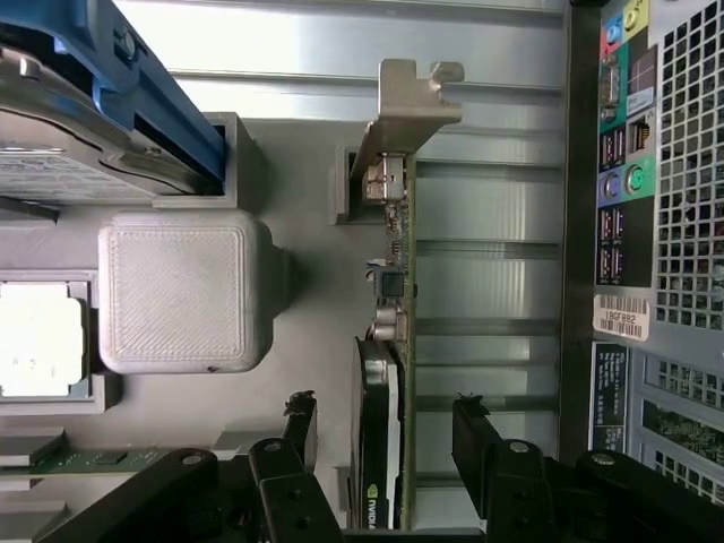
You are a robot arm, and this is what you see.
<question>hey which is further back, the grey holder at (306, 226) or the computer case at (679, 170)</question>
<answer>I'd go with the grey holder.</answer>
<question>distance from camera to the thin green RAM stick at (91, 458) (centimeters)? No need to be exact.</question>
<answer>It's 20 cm away.</answer>
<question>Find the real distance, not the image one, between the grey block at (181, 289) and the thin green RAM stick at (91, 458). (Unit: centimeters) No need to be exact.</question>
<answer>About 17 cm apart.</answer>
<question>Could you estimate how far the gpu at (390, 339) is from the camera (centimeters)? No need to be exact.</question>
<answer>15 cm.</answer>
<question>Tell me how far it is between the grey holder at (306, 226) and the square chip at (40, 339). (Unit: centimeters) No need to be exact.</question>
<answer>It's about 13 cm.</answer>
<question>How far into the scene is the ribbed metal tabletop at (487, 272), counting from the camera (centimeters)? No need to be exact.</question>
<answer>23 cm or so.</answer>
